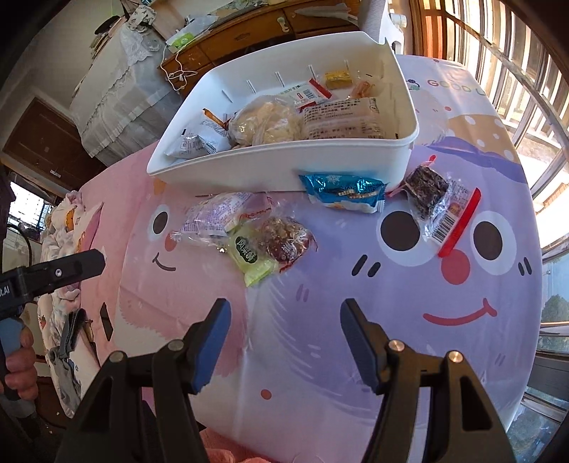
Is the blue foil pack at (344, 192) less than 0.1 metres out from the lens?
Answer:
No
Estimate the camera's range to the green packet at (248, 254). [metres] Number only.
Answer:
0.221
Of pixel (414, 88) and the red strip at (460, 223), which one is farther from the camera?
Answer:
pixel (414, 88)
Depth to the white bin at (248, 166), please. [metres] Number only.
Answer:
0.196
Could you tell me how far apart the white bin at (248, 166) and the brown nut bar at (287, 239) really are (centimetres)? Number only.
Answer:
7.9
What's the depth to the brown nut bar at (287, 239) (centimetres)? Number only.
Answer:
19.0
